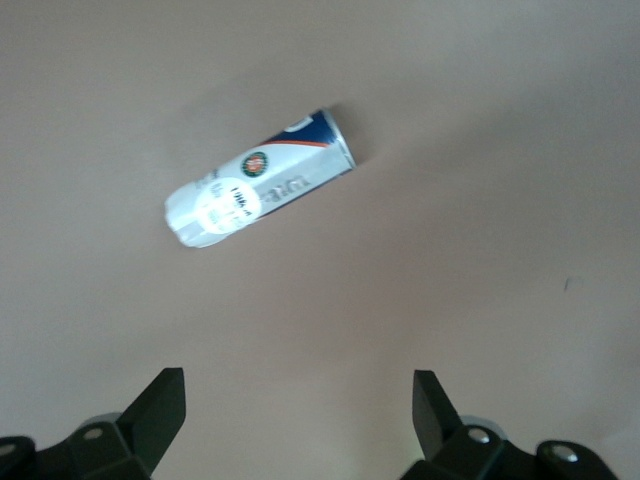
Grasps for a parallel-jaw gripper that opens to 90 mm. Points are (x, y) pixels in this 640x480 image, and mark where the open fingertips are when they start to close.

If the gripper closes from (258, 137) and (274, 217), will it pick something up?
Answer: Yes

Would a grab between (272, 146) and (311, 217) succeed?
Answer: No

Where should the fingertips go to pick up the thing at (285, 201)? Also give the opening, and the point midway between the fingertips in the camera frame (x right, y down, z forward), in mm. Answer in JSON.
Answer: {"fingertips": [[237, 147], [278, 217]], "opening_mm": 90, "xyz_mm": [-73, -68, 435]}

